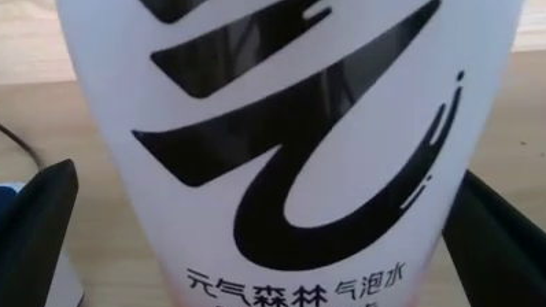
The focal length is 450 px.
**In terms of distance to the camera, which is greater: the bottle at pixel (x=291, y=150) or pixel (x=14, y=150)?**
Probably pixel (x=14, y=150).

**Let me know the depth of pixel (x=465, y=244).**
It's about 10.6 cm away.

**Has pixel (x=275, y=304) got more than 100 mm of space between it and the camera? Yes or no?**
no

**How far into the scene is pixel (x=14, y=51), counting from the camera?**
It's roughly 45.1 cm from the lens.

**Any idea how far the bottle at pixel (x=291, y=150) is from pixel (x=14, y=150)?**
Estimated: 35.2 cm.

